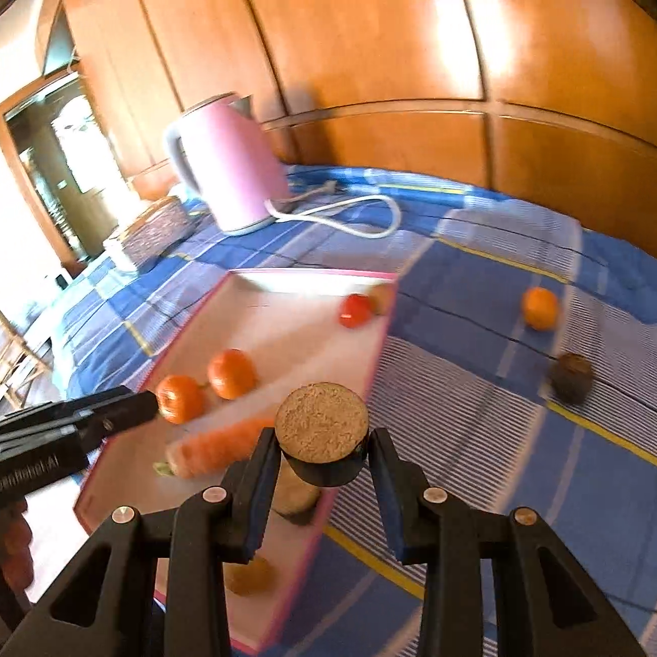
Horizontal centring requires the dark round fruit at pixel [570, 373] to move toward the left.
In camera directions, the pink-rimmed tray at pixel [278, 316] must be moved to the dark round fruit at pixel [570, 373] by 227 millimetres right, 52 millimetres down and 132 millimetres back.
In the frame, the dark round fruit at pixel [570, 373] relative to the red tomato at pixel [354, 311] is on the right.
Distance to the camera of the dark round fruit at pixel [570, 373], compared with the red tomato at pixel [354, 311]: closer.
